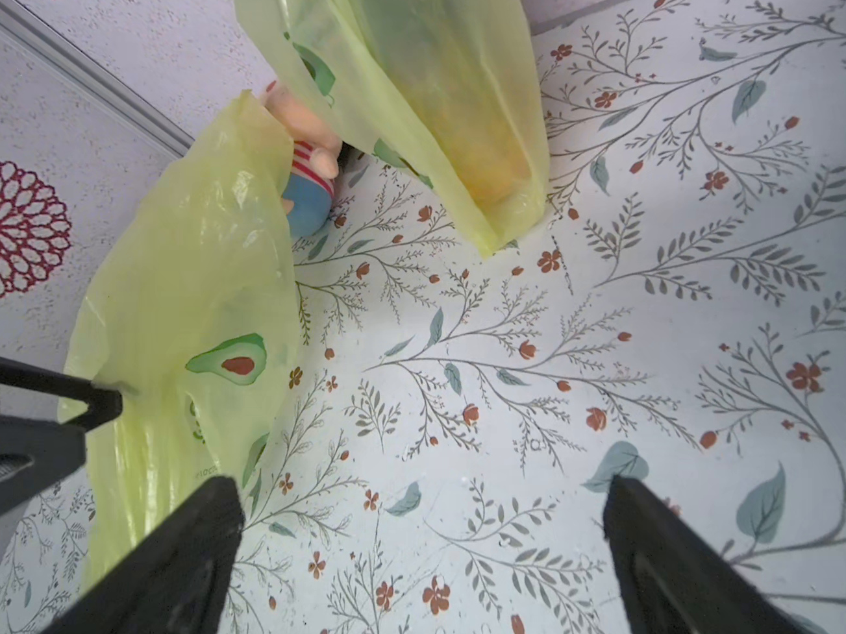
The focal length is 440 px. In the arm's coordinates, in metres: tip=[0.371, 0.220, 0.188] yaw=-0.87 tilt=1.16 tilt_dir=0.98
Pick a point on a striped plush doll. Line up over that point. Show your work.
Striped plush doll: pixel (318, 145)
Spot straight below the gripper: (613, 552)
Offset right in the image ≈ -0.190 m
Offset up in the image ≈ 0.317 m
Image right, in the arm's axes = (cos(yaw), sin(yaw)) = (cos(-0.87), sin(-0.87)) = (0.645, -0.764)
Image up, in the arm's axes = (-sin(yaw), cos(yaw)) = (0.764, 0.645)
Move = offset right * image right + offset up * image up = -0.190 * (0.645, -0.764) + 0.317 * (0.764, 0.645) = (0.120, 0.350) m
New position = tip + move = (0.371, 0.220) + (0.120, 0.350) = (0.491, 0.570) m
Distance to move = sqrt(0.120^2 + 0.350^2) = 0.370 m
Lined up before moving (within 0.02 m)? 0.370 >= 0.02, so no
